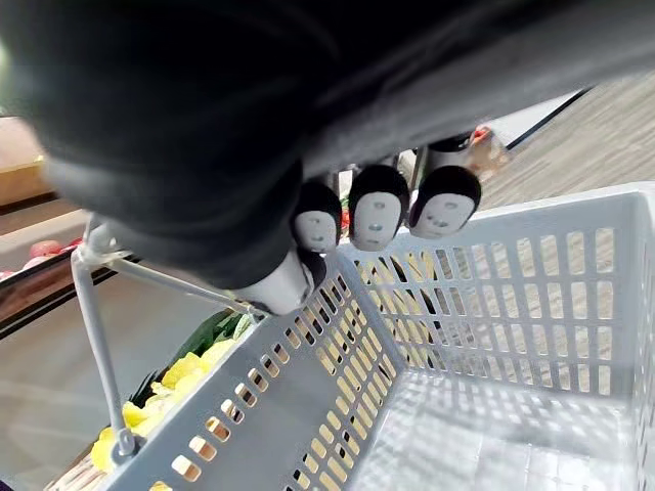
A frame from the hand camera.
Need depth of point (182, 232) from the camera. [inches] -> 2.5 inches
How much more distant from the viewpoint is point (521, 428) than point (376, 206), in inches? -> 7.0 inches
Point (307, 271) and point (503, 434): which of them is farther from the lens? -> Point (503, 434)
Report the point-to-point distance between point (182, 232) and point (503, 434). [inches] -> 12.9 inches
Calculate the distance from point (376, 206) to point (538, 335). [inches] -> 9.9 inches
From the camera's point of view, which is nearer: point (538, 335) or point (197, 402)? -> Point (197, 402)
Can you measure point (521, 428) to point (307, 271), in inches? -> 11.1 inches
